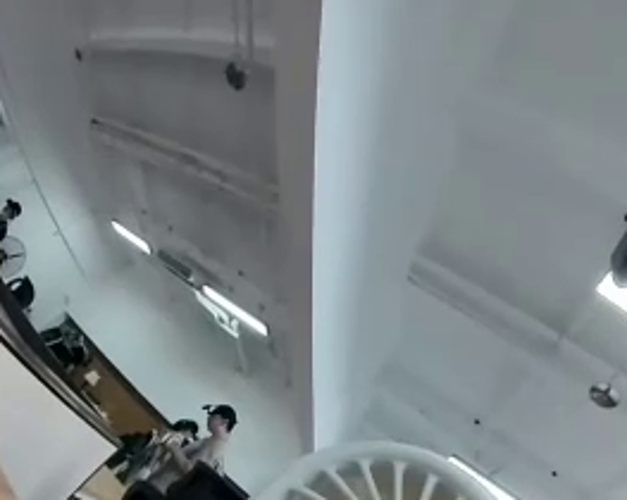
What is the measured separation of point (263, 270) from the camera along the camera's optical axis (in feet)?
15.462

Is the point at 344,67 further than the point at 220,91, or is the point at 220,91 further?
the point at 220,91

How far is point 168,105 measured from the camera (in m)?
4.524

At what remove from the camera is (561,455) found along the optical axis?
2.706 metres

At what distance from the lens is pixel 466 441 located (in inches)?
140.46

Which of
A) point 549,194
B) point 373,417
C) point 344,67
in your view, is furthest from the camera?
point 373,417

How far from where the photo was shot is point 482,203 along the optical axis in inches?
103.55

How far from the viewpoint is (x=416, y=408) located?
13.061ft

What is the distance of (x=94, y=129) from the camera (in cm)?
561.9

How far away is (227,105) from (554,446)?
484.0cm

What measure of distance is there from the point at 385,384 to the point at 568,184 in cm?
309.6

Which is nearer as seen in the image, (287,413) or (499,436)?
(499,436)

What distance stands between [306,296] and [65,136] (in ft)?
18.094

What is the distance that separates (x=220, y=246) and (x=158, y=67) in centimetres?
239.7

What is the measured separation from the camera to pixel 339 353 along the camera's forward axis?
8.717ft

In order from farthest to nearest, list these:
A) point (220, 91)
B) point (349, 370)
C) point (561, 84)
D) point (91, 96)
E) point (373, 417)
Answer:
point (91, 96) > point (373, 417) > point (220, 91) > point (349, 370) > point (561, 84)

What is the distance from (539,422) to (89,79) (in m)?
7.452

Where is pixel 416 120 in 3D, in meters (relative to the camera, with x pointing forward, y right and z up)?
(1.997, 0.540, 0.734)

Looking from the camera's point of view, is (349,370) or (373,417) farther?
(373,417)

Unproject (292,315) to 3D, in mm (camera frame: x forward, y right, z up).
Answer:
(2184, -135, -391)

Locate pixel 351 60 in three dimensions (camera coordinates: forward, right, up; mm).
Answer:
(1379, 127, 722)

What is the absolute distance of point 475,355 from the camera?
309.1cm

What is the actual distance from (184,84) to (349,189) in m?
3.287
